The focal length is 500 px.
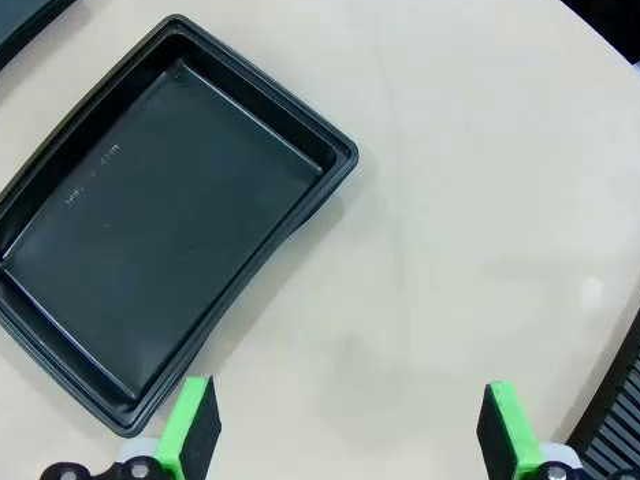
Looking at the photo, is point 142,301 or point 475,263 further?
point 475,263

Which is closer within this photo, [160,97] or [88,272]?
[88,272]

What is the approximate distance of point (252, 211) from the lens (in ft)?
0.876

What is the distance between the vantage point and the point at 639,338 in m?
0.265

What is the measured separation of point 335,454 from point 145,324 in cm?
12.5

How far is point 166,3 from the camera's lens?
0.286m

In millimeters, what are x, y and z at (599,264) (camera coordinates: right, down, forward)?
(185, 15, 287)

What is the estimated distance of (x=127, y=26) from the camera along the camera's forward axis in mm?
281

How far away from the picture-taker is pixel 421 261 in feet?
0.898

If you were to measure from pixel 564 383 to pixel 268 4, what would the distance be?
30.7 cm

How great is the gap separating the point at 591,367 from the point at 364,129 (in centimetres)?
20.9

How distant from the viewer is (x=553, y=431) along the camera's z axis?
0.864 feet

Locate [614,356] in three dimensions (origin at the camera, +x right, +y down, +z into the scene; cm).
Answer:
(19.5, 7.6, 27.7)

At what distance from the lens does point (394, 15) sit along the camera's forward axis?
30.2 centimetres

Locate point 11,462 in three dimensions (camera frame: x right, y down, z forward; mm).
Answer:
(-183, 128, 226)

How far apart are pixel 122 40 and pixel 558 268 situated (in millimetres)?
313

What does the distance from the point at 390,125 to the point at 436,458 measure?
0.198m

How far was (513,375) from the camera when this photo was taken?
267mm

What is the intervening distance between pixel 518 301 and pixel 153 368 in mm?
213

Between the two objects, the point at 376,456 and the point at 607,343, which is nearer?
the point at 376,456

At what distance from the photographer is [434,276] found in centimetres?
27.3
